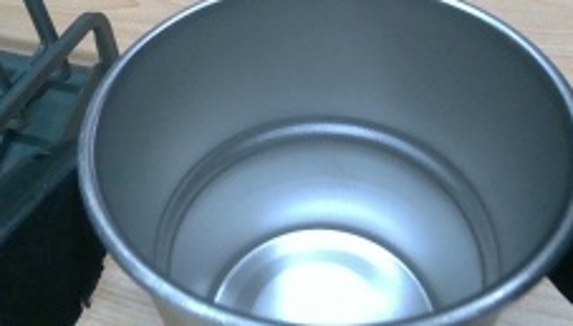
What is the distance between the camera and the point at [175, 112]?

10.2cm

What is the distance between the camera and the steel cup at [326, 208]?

13.3cm

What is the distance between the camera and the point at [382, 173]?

12.4cm

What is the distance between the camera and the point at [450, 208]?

11.5cm

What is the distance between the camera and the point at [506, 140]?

9.8cm

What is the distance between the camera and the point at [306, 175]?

12.8cm

